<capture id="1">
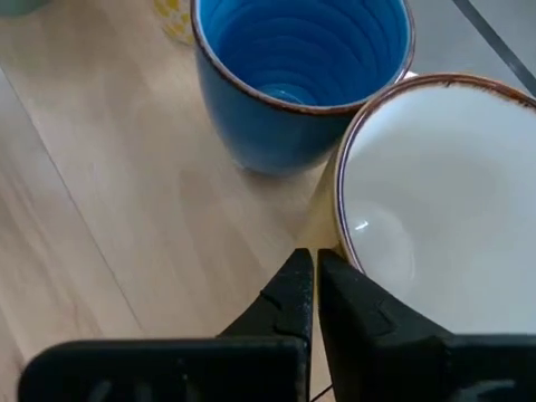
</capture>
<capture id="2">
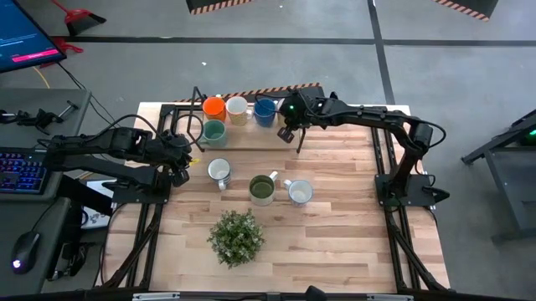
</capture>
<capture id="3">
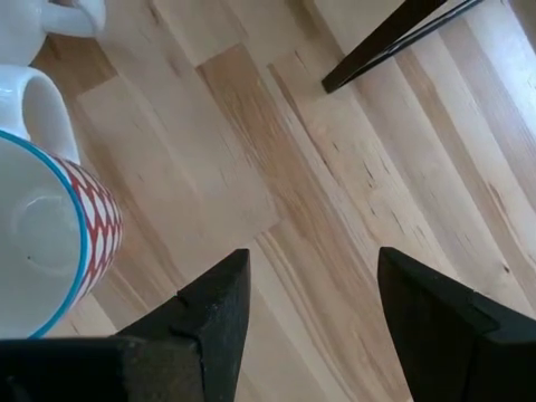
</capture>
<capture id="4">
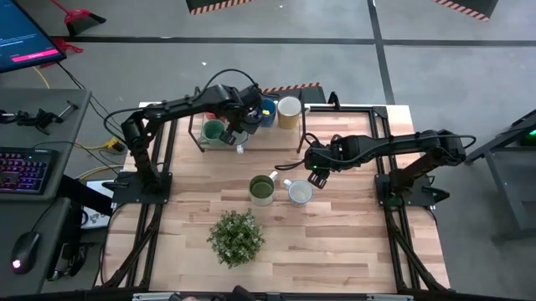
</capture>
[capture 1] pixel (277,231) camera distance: 22 centimeters
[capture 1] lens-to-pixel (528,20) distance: 141 centimeters
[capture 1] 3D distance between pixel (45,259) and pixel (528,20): 184 centimeters
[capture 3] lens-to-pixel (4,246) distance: 22 centimeters
